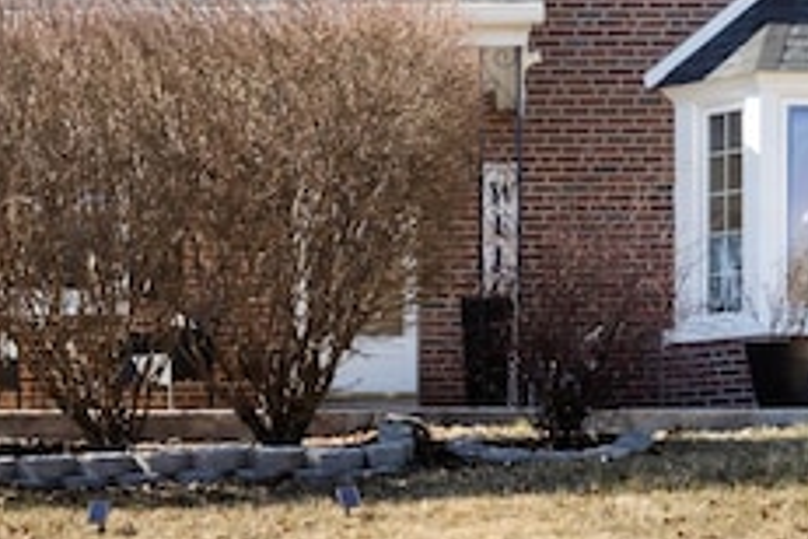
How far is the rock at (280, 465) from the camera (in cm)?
1445.3
